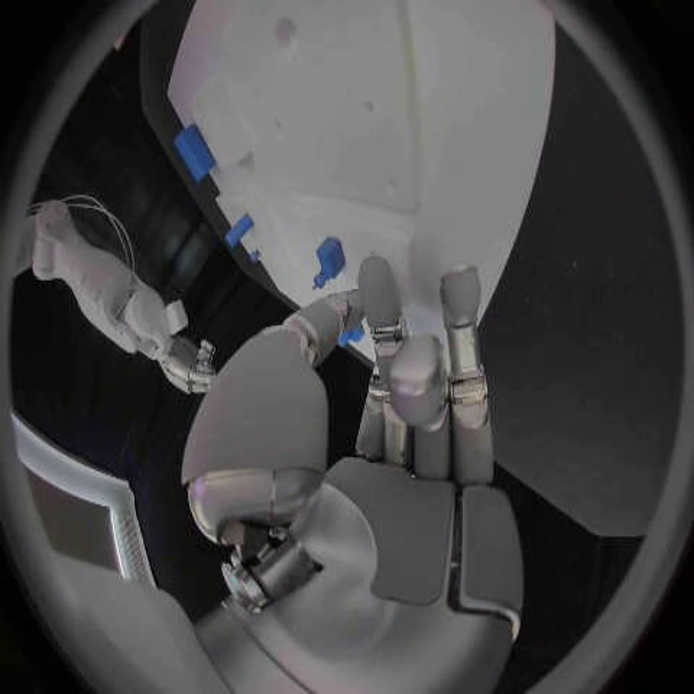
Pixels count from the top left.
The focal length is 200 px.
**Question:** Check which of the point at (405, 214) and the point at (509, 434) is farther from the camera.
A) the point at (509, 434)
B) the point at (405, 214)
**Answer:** A

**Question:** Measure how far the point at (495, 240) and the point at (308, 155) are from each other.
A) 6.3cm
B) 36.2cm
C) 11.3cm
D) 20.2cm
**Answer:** C

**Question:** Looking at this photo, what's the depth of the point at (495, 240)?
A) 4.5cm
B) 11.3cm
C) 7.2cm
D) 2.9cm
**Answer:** C

